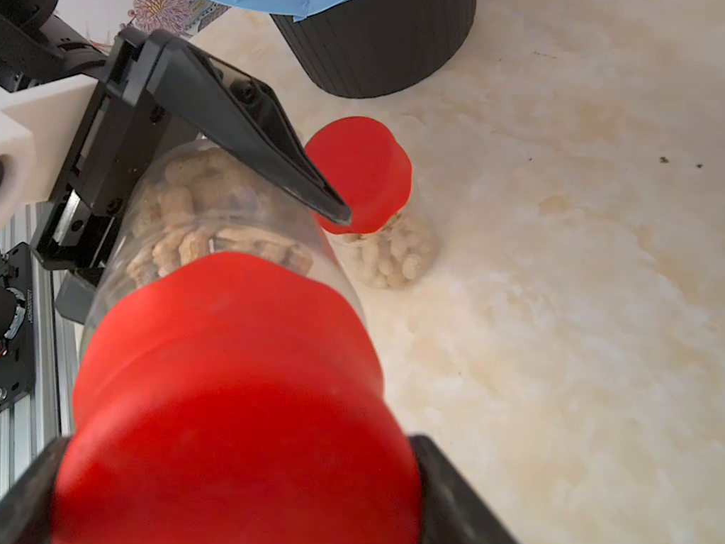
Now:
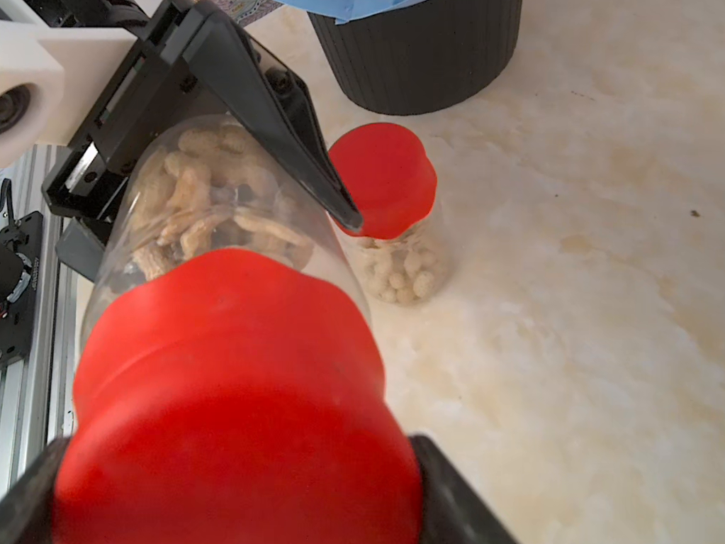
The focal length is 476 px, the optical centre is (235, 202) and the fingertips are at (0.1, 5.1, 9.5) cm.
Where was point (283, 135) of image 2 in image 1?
[258, 146]
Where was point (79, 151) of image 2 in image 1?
[61, 203]
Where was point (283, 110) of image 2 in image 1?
[254, 121]
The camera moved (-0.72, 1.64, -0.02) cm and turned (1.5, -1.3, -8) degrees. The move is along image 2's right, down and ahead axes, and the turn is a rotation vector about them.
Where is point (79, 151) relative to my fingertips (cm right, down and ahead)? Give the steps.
Same point in image 1: (61, 203)
Lens distortion: small, but non-square pixels can throw off triangulation
Depth by eye ≈ 19.0 cm
Right of the camera = (x - centre x) · depth / focal length = (79 - 235) · 19.0 / 476 = -6.2 cm
Down from the camera = (y - centre y) · depth / focal length = (151 - 202) · 19.0 / 476 = -2.0 cm
From the fingertips = (right, down, depth) - fingertips = (-6.2, -2.0, 19.0) - (0.1, 5.1, 9.5) = (-6.3, -7.1, 9.5) cm
If I closed now, would that point be between the fingertips? no
